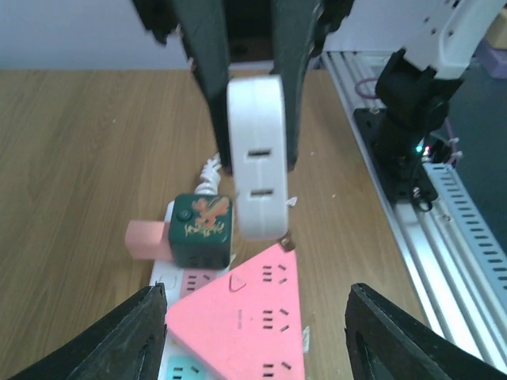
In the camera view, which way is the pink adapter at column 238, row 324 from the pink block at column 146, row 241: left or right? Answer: Right
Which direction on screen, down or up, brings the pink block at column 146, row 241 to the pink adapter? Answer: Down
